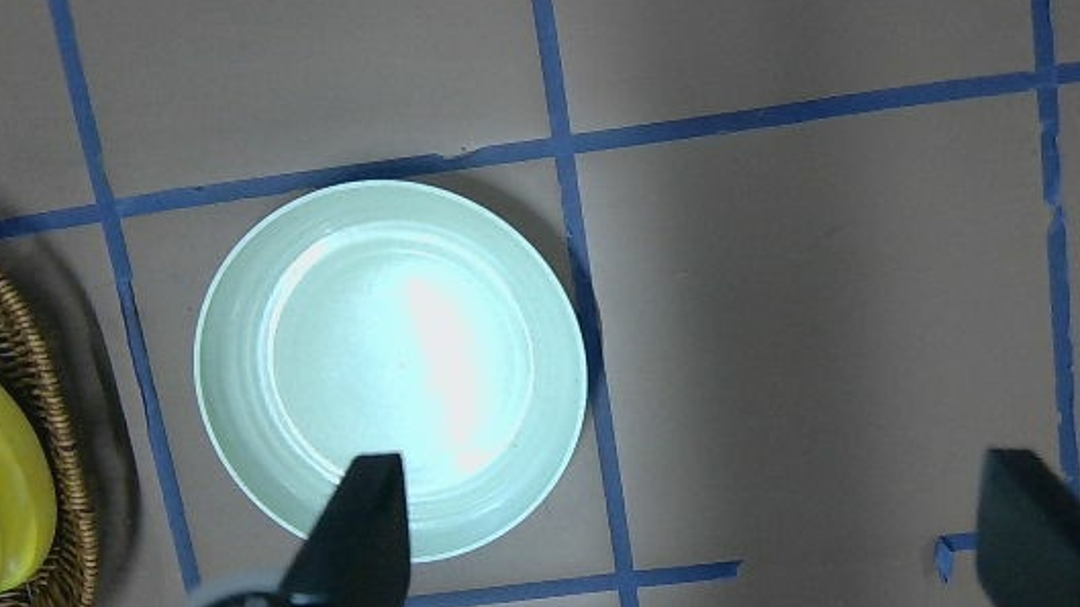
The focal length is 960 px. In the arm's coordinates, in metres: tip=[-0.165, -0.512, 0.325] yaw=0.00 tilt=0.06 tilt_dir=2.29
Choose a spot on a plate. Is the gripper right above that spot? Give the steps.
Plate: pixel (382, 317)
Going straight down, the gripper lands at: (683, 219)
Gap right in the picture ≈ -0.152 m
Gap up in the picture ≈ -0.048 m
Picture right, in the arm's axes = (cos(yaw), sin(yaw)) = (cos(0.00), sin(0.00)) = (1.000, 0.000)
Picture up, in the arm's axes = (-sin(yaw), cos(yaw)) = (0.000, 1.000)
Move = gap right × picture right + gap up × picture up = -0.152 × (1.000, 0.000) + (-0.048) × (0.000, 1.000) = (-0.152, -0.048) m
Goal = tip + move = (-0.165, -0.512) + (-0.152, -0.048) = (-0.317, -0.560) m
Length of the move = √((-0.152)² + (-0.048)²) = 0.159 m
Lined up (within 0.02 m)? 0.159 ≥ 0.02, so no
